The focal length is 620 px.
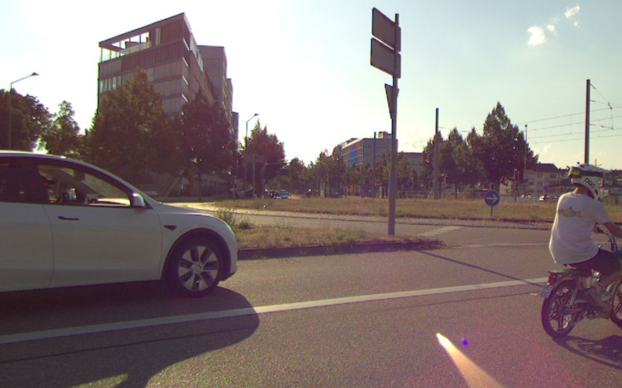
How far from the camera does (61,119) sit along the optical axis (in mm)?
58096

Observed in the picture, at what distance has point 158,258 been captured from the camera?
23.8ft

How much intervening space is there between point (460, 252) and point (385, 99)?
4.05 meters

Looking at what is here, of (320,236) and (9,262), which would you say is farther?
(320,236)

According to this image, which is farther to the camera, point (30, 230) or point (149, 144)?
point (149, 144)

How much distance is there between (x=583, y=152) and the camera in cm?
4162

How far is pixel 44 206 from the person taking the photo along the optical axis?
6453mm

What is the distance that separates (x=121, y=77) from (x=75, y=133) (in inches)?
370

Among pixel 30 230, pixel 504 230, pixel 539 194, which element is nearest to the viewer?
pixel 539 194

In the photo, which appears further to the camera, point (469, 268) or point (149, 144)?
point (149, 144)

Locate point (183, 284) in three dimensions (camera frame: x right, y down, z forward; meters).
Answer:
(-1.62, 1.11, 8.06)

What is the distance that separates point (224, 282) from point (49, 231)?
2461 millimetres

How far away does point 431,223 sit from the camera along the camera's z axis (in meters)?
19.4

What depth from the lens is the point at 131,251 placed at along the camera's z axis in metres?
7.06

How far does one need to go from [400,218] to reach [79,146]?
4437cm

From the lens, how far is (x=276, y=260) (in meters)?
10.4

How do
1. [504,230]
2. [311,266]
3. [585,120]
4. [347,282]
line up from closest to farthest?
[347,282] → [311,266] → [504,230] → [585,120]

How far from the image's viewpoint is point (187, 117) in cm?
7075

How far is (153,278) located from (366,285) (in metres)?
2.86

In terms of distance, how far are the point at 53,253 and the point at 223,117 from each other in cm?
6785

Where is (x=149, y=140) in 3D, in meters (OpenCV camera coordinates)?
(-16.17, -5.27, 63.36)

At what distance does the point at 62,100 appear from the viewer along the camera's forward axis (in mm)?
58209

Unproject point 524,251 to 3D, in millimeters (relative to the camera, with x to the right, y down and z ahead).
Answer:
(2075, 539, 5917)
